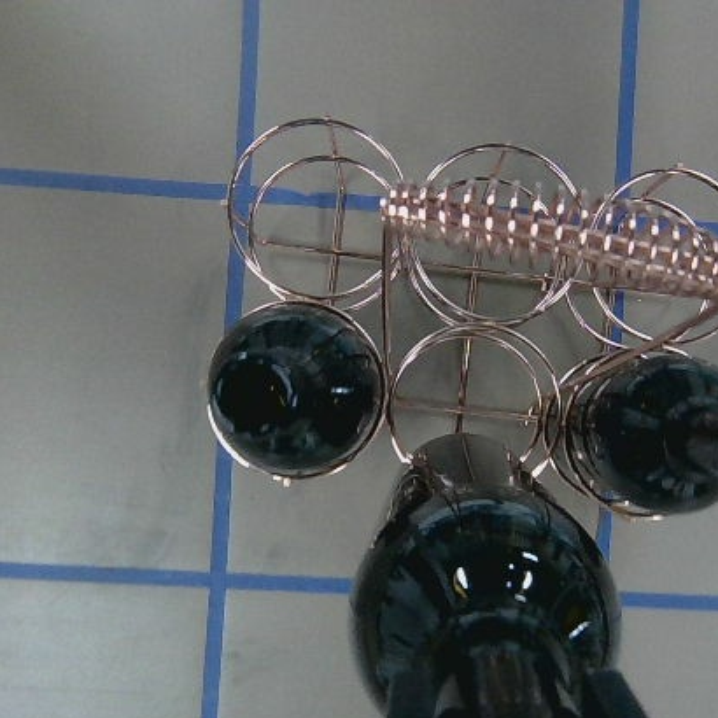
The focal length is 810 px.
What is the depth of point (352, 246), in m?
0.500
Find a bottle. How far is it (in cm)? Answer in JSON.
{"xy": [295, 377], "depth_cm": 26.9}
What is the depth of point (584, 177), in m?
0.508
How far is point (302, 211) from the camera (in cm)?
49.8
